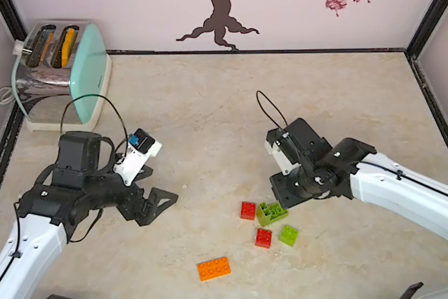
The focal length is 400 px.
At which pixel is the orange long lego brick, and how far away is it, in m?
(214, 268), 0.830 m
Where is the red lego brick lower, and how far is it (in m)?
(264, 238), 0.859 m
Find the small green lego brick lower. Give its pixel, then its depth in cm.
(290, 235), 86.6 cm
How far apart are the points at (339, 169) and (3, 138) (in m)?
0.91
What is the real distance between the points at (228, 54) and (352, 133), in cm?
42.6
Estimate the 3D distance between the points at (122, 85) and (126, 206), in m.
0.52
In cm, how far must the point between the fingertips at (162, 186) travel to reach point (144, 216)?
10.1
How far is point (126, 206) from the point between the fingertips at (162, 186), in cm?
10.2
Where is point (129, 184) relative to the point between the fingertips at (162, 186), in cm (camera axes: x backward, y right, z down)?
9.1, -4.8, -2.5
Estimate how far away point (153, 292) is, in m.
0.82
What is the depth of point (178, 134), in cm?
105.8
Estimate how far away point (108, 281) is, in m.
0.83
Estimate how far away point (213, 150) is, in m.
1.03
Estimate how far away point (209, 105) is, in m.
1.12
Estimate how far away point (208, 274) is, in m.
0.83
